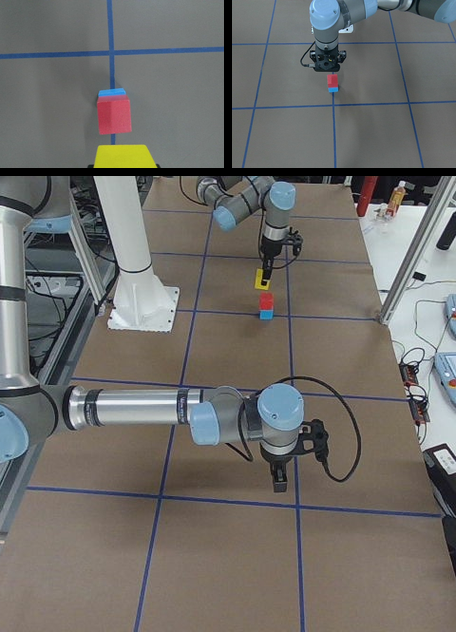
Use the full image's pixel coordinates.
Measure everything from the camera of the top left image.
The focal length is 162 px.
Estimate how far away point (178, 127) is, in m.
0.345
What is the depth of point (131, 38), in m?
0.321
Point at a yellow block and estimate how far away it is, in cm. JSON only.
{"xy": [122, 156], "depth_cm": 14.3}
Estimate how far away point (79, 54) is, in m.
0.324
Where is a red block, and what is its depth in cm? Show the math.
Location: (114, 116)
Edge pixels: (97, 115), (130, 113)
Size in the image = √((130 − 97)² + (115 − 113)²) = 33 px
Actual size ≈ 5.0 cm
Depth = focal length × actual size ÷ size in the image = 162 × 5.0 ÷ 33 = 24.5 cm
